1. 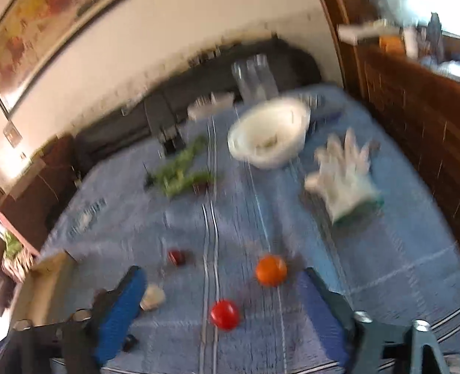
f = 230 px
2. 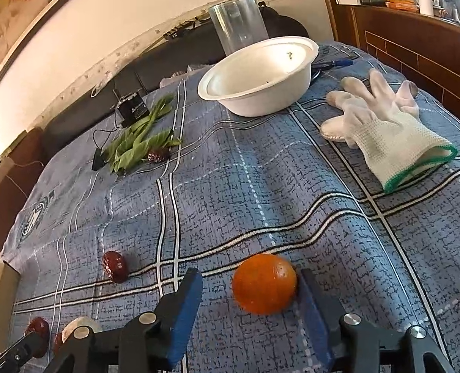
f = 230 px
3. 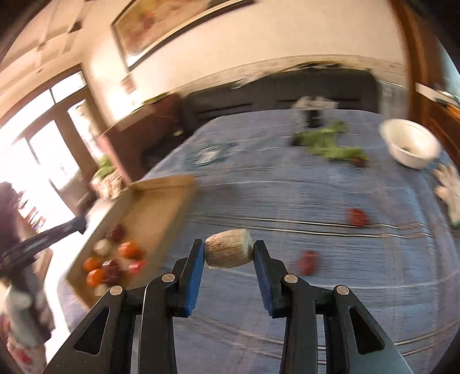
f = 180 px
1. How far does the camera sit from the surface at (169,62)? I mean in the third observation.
146.5 cm.
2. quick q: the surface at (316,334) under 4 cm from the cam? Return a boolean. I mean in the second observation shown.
False
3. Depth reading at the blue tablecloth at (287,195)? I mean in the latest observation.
27.2 cm.
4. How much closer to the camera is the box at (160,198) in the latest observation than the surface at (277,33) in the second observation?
59.7 cm.
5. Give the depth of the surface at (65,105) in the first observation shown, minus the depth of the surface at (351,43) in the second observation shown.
70.1 cm.
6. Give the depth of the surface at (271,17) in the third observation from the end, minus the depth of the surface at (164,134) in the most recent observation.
-48.3 cm.
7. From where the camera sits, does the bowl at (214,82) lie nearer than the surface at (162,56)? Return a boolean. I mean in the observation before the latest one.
True
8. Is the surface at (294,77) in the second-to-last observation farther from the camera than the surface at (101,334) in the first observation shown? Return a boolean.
True
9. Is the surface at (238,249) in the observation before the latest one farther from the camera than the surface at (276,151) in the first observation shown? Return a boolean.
False
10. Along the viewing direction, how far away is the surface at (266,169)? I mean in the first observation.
38.3 cm.
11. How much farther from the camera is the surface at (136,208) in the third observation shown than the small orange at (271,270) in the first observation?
15.3 cm.
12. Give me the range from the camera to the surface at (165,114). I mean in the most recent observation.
157.8 cm.
